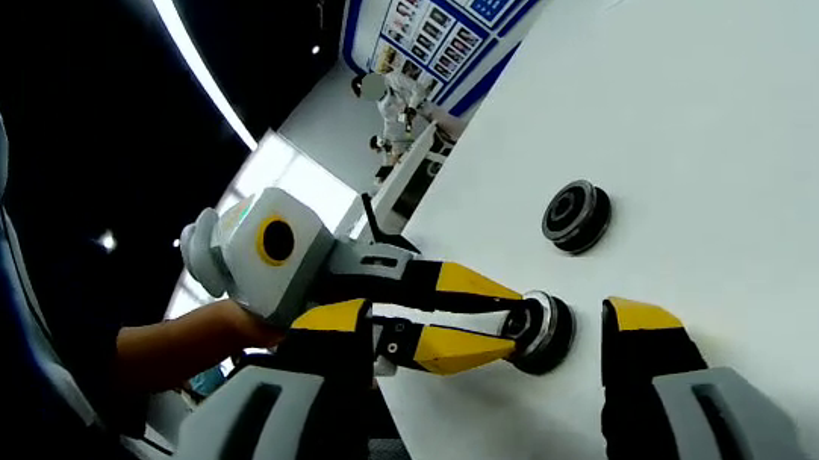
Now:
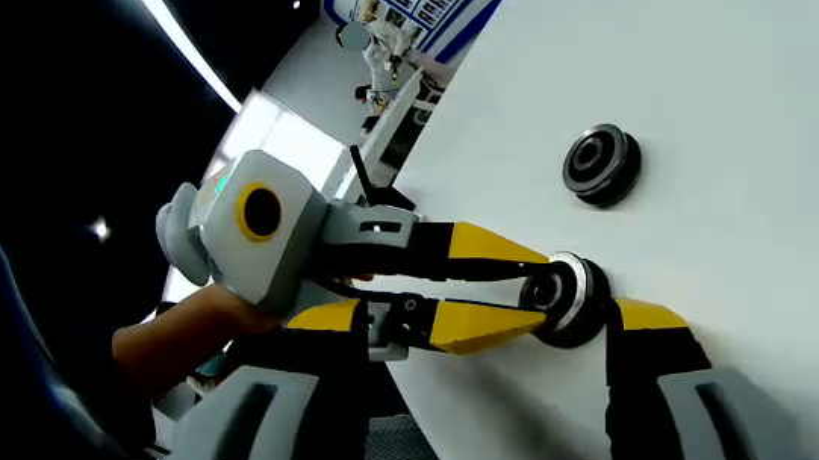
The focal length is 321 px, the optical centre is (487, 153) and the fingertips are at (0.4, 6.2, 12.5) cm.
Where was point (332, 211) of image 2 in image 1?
[338, 245]
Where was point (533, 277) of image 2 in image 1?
[510, 312]
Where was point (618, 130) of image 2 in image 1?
[589, 185]
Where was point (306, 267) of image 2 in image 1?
[312, 290]
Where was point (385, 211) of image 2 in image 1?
[385, 248]
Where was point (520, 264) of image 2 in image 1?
[496, 299]
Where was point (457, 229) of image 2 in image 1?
[445, 267]
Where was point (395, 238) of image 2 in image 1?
[392, 271]
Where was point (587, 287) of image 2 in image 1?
[552, 321]
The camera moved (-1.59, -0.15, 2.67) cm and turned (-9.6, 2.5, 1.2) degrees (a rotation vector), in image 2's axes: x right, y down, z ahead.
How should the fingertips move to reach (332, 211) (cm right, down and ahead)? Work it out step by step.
Same point in image 1: (338, 245)
Lens distortion: too large to triangulate
Depth ≈ 16.9 cm
Right of the camera ≈ -9.0 cm
Down from the camera ≈ 3.3 cm
Offset = (right, down, depth) - fingertips = (-9.0, 3.3, 16.9) - (0.4, 6.2, 12.5) = (-9.4, -2.9, 4.4) cm
Between the fingers? no
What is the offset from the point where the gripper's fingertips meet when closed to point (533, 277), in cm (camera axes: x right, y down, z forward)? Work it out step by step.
Same point in image 1: (510, 312)
Lens distortion: small
Corrected for the turn = (510, 312) rotated by (9.6, -2.5, -1.2) degrees = (497, 249)
Shift in x = 497 - 533 = -36 px
Pixels from centre = 497 - 487 = 10 px
Depth = (focal length × move right - pixels from centre × move ahead) / shift = (321 × (-1.59) - 10 × 2.67) / (-36) = (-510.39 - 26.7) / (-36) = -537.09 / (-36) = 14.9 cm
Right of the camera ≈ 2.3 cm
Down from the camera ≈ 6.1 cm
Offset = (right, down, depth) - fingertips = (2.3, 6.1, 14.9) - (0.4, 6.2, 12.5) = (1.9, -0.1, 2.4) cm
Between the fingers? no
